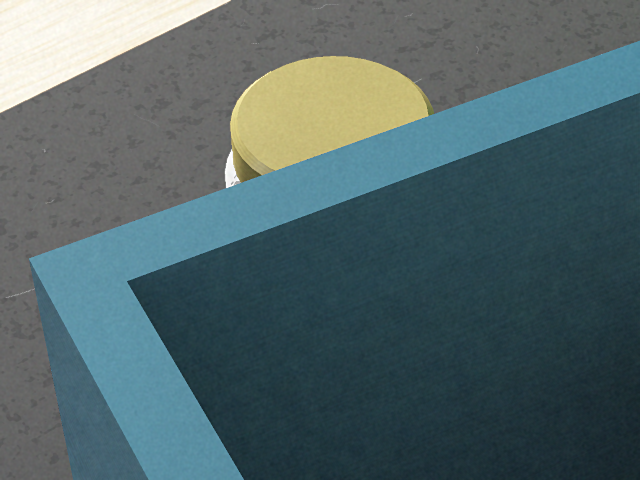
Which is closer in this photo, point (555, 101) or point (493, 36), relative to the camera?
point (555, 101)

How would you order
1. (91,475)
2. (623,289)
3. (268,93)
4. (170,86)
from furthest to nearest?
(170,86), (268,93), (623,289), (91,475)

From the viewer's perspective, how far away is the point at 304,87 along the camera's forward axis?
0.478 meters

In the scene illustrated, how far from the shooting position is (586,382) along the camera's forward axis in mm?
402

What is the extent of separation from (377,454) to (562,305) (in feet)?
0.172

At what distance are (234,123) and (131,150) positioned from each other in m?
0.196

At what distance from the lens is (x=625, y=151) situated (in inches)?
13.83

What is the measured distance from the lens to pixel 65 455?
0.556 meters

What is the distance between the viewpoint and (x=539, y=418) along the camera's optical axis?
0.403 metres

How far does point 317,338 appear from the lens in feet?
1.129

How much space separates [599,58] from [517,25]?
364 mm

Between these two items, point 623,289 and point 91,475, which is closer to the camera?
point 91,475

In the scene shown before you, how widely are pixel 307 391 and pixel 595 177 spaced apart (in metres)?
0.074

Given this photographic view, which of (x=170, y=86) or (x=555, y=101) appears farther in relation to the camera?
(x=170, y=86)

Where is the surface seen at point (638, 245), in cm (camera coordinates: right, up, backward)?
(7.0, -0.1, -37.6)

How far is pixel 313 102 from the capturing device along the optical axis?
1.553 ft

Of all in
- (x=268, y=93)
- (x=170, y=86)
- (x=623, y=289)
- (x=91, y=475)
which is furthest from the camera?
(x=170, y=86)

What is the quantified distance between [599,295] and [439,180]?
69 mm

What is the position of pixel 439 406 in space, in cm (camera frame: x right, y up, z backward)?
(2.6, -3.7, -38.0)

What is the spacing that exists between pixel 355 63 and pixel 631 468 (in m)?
0.136

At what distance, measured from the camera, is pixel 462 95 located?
0.678 meters

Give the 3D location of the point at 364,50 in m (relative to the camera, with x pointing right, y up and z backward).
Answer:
(0.018, 0.077, -0.699)

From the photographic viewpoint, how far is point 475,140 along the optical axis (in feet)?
1.089
